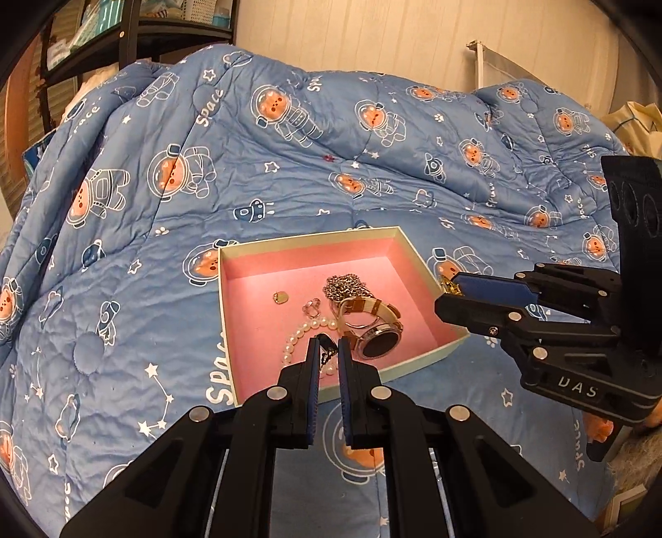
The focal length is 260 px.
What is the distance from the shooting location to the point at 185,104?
0.25 meters

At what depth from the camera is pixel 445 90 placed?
0.54 metres

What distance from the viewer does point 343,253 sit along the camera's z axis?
0.28 m

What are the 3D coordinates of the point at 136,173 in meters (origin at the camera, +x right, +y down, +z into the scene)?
(-0.259, -0.141, 0.244)

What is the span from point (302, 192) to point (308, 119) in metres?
0.13

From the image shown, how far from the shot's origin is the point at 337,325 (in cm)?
23.5

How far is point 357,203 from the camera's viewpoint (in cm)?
39.4

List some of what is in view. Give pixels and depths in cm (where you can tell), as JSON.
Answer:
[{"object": "dark shelf", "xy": [137, 32]}, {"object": "pearl bracelet", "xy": [298, 335]}, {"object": "silver chain", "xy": [345, 285]}, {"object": "clear ring", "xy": [313, 306]}, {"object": "open box", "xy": [306, 239], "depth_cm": 25.0}, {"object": "watch", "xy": [379, 337], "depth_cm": 20.4}]

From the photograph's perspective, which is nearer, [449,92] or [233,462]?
[233,462]

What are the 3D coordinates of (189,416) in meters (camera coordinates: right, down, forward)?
(-0.043, 0.042, 0.061)

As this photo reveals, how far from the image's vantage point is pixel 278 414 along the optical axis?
7.2cm

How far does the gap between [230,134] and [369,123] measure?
0.804ft

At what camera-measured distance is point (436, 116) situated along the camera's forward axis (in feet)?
1.43

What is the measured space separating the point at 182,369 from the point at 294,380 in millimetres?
154

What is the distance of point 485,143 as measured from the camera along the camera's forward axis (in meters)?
0.46

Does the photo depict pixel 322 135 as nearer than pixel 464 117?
Yes

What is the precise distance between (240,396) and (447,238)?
1.048ft

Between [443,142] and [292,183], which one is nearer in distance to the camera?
[292,183]
